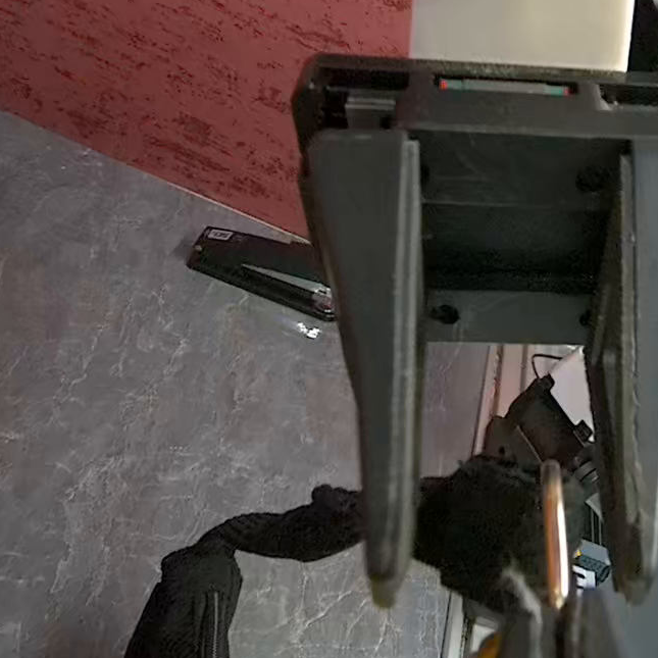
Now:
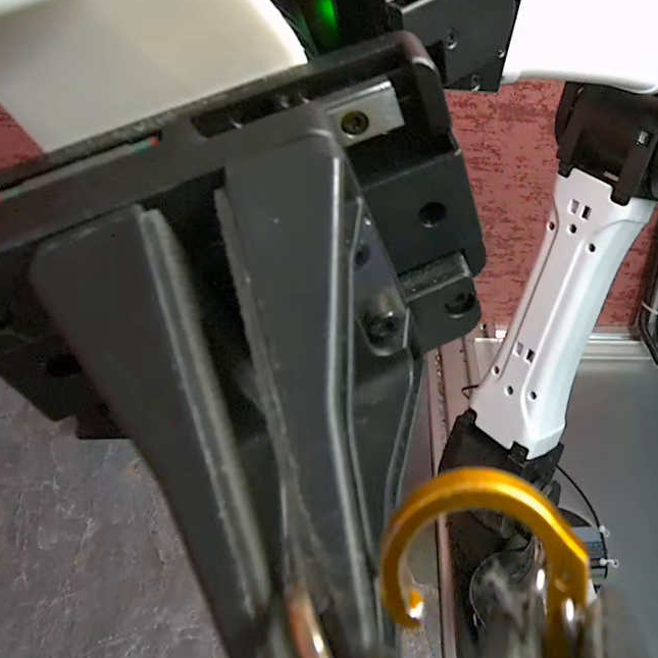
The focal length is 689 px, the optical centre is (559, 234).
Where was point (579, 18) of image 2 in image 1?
out of view
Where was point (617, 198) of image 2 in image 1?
out of view
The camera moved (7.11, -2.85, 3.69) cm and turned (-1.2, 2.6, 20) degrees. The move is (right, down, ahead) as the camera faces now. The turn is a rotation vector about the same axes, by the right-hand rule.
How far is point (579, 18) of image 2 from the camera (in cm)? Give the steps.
In image 1: out of view, so can't triangulate
Depth ≈ 33.6 cm
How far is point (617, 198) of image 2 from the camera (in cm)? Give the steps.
In image 1: out of view, so can't triangulate
Depth ≈ 46.0 cm
